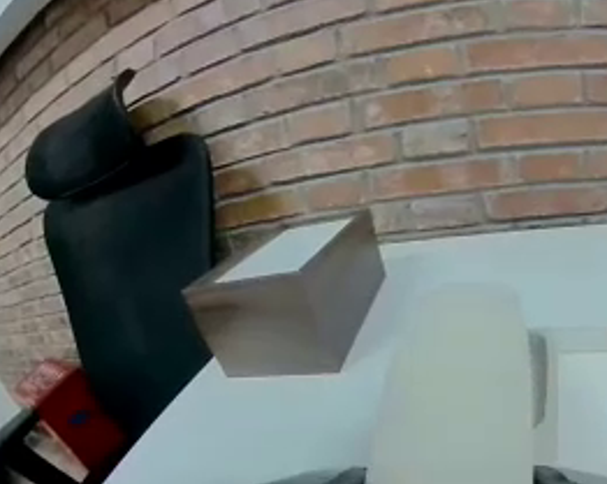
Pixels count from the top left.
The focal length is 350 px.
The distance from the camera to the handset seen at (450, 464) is 7.3 cm.
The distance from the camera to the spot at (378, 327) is 35.2 cm.
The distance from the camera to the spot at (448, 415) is 8.3 cm.
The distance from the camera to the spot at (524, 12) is 41.7 cm.
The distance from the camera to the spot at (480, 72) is 47.2 cm.
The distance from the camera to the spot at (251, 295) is 30.8 cm.
